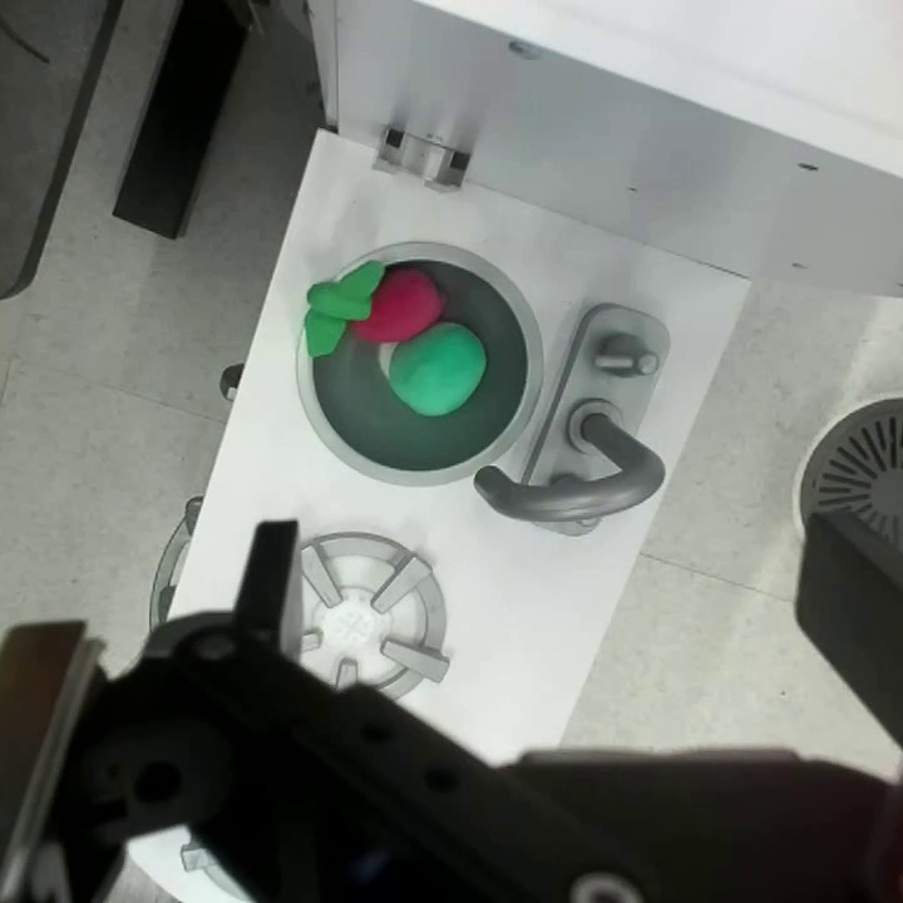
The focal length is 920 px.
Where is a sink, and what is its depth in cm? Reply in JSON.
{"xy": [391, 442], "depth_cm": 62.2}
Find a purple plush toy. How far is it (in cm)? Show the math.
Position in the image: (403, 306)
Endpoints: (380, 344), (427, 274)
Span in the image = √((427 − 380)² + (344 − 274)²) = 84 px
Actual span ≈ 5.3 cm
Distance = focal length × actual span ÷ span in the image = 920 × 5.3 ÷ 84 = 58.0 cm
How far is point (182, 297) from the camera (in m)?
1.007
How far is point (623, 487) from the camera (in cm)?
46.9
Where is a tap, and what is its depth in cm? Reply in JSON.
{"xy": [582, 501], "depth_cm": 46.6}
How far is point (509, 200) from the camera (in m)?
0.571
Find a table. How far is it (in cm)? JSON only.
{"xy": [516, 603], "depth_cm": 65.0}
